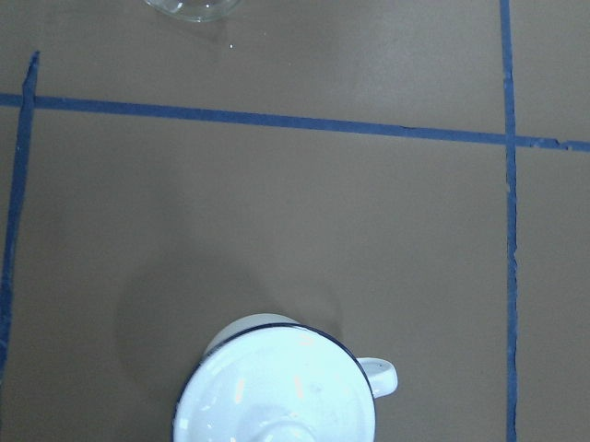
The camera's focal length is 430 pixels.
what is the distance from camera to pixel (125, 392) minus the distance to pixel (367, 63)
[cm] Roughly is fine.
-5 cm
